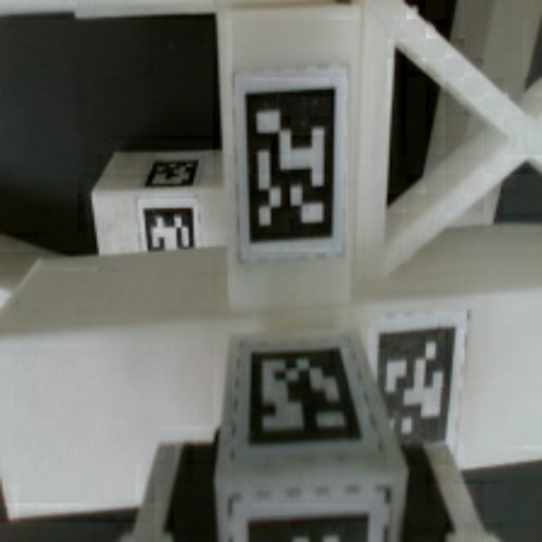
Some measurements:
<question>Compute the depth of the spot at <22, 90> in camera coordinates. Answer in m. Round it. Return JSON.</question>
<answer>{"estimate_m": 0.18}</answer>
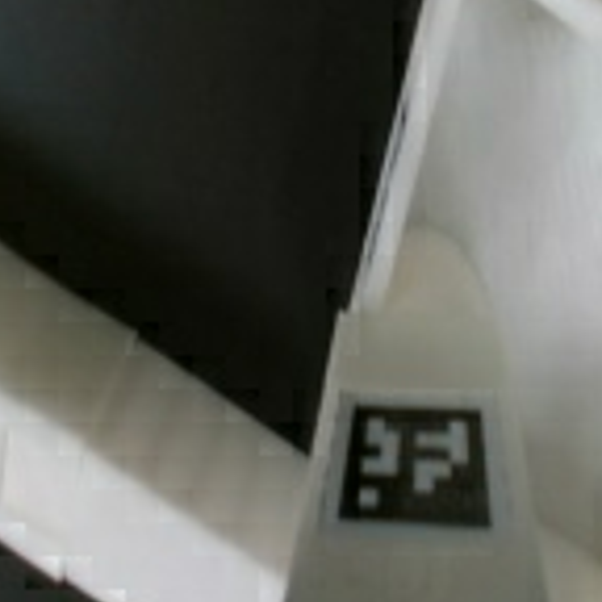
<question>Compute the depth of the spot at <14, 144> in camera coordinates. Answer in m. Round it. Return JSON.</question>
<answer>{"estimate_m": 0.17}</answer>
